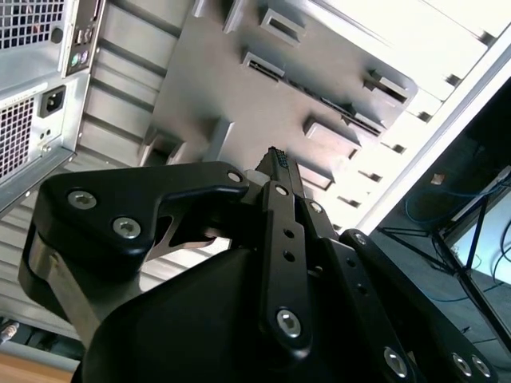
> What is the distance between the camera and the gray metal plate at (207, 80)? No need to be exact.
I'd estimate 30 cm.
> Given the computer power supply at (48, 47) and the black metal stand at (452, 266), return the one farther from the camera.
That would be the black metal stand.
